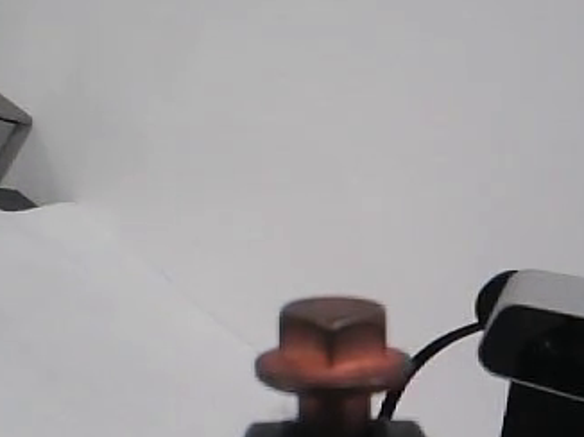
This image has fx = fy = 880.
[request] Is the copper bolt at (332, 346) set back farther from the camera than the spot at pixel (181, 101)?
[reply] no
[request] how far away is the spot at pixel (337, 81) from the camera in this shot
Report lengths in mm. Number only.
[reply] 771
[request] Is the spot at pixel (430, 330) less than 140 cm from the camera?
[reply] yes
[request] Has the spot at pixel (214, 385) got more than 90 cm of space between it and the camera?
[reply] no
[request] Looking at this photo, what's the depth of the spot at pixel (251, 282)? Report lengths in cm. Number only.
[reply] 79.6
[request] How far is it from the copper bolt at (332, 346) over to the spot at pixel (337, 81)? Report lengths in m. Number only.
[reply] 0.682
